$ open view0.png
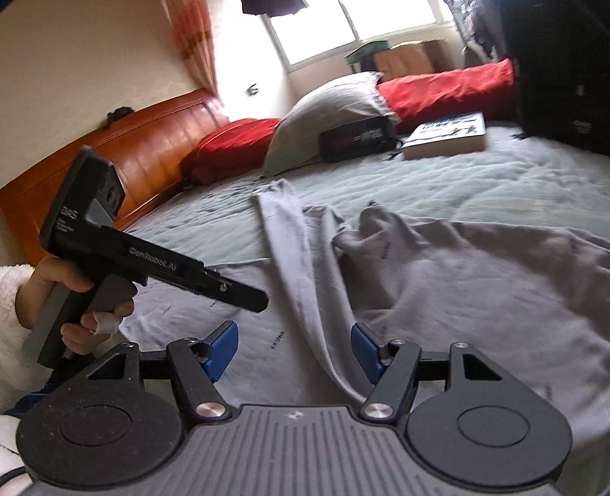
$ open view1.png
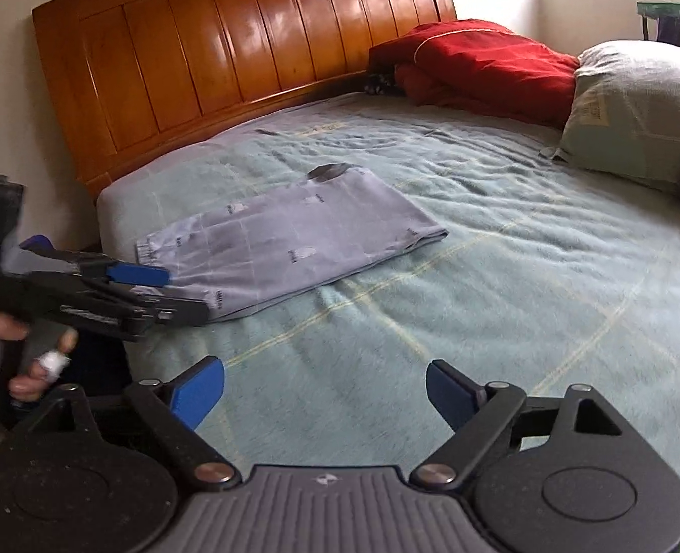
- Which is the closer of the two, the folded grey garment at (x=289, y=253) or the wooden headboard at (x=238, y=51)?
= folded grey garment
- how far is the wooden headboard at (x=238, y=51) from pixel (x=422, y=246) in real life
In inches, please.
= 34.1
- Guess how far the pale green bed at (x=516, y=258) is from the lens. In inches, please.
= 13.2
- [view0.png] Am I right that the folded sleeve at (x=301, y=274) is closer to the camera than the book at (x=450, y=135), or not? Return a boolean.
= True
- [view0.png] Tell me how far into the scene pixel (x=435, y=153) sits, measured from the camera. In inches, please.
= 19.0
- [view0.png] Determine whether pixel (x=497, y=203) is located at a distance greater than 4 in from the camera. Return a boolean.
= True
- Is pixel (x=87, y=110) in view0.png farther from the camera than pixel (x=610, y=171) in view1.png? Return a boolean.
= True
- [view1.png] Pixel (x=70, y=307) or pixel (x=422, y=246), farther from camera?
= pixel (x=422, y=246)
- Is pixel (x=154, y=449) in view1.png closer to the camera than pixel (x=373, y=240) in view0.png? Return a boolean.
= True
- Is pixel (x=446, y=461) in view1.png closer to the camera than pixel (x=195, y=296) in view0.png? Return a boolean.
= True
